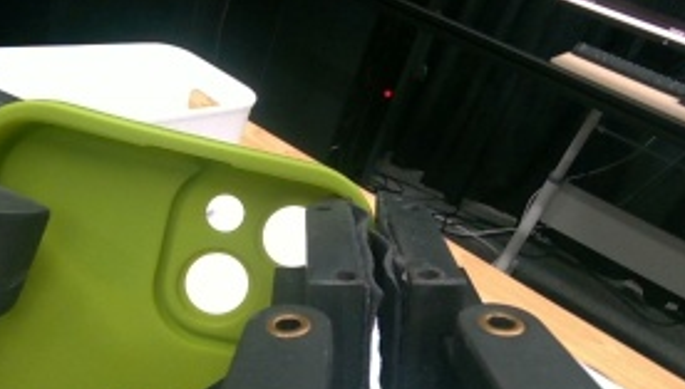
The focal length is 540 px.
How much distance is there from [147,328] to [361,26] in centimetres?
150.3

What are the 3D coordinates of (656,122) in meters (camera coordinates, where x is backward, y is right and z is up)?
(-0.996, 0.563, 0.129)

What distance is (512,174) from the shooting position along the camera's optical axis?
7.006ft

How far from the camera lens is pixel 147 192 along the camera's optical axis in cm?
8.9

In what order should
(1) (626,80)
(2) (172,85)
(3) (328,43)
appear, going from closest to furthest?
(2) (172,85) < (1) (626,80) < (3) (328,43)

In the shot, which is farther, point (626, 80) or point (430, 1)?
point (430, 1)

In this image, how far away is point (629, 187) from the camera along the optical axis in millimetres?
1857

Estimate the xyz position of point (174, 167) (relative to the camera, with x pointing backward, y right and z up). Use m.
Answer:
(-0.089, -0.028, 0.005)

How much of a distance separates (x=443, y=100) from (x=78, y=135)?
212.6 cm

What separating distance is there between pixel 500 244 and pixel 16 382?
2.061m

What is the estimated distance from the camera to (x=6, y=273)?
0.292 feet

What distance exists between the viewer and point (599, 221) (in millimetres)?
1674

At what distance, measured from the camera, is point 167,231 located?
0.091 m

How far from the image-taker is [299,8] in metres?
1.561

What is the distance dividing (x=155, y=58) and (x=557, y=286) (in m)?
1.784

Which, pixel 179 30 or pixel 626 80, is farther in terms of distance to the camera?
pixel 179 30

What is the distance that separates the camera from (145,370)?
9.2cm

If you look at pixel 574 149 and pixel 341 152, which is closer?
pixel 574 149

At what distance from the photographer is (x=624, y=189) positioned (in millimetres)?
1865

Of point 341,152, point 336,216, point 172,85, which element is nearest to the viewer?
point 336,216

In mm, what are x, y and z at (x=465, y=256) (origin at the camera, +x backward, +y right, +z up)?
(-514, 115, -59)

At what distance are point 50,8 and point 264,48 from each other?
2.070 ft

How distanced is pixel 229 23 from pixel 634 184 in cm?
142.4
